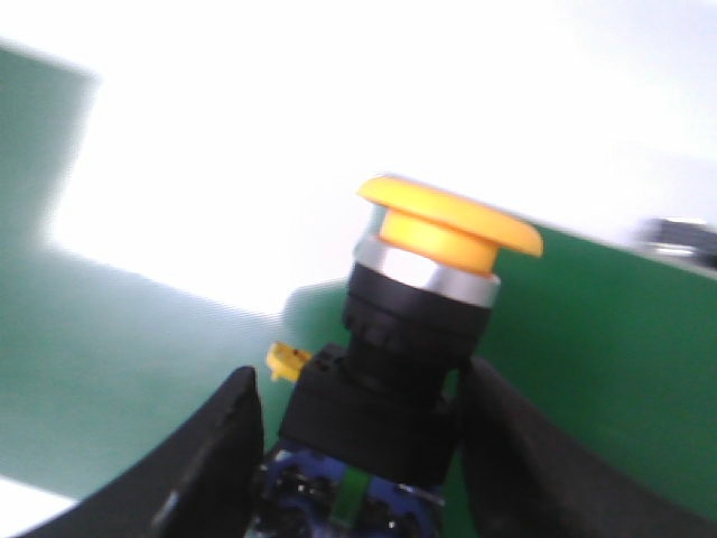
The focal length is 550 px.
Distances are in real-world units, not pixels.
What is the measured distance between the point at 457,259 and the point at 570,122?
15.0 cm

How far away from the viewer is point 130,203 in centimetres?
20.8

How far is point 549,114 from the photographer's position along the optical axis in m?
0.226

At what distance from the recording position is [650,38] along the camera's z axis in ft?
0.764

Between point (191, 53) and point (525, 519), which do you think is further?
point (191, 53)

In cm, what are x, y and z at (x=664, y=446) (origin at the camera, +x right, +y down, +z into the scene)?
(11.7, 7.2, 21.0)

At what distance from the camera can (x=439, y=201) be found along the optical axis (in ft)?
0.340

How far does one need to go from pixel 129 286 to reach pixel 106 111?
66 millimetres

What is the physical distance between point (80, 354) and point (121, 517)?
156 mm

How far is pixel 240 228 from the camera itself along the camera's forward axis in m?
0.209

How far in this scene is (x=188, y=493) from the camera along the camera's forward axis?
2.86 inches

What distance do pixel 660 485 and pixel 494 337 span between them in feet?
0.272

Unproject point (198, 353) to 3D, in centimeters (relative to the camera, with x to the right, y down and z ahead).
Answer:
(-5.8, 3.6, 20.6)

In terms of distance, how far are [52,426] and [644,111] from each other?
26.2 cm

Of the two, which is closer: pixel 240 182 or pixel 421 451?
pixel 421 451

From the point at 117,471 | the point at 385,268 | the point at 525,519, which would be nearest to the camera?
the point at 525,519

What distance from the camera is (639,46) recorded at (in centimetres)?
23.2

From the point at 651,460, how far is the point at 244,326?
0.161 metres

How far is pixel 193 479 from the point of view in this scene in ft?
0.247

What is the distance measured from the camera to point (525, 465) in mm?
80

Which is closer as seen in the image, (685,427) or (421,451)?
(421,451)

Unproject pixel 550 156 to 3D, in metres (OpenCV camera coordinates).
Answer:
(0.079, -0.040, 0.225)

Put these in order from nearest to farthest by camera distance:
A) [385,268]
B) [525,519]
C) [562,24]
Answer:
[525,519] < [385,268] < [562,24]
